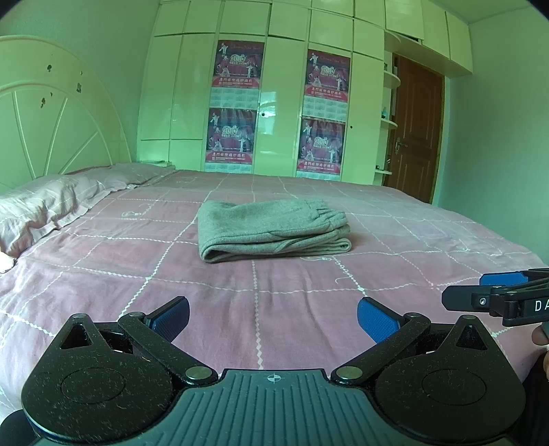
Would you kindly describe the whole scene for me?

This is a bedroom with light green walls and tall, glossy green cupboards that have posters on their doors. A large bed with a pinkish checked sheet fills the middle, with folded grey-green fabric lying on it and a brown door beyond on the right. A black gripper with blue pads reaches in from the bottom of the view.

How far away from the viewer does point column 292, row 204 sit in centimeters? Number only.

58.1

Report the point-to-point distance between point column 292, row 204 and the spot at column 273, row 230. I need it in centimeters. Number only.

15.6

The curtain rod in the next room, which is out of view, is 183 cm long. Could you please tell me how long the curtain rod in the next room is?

183 cm

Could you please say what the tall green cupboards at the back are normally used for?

Storing clothes and belongings

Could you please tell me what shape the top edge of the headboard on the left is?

Curved, like an arch

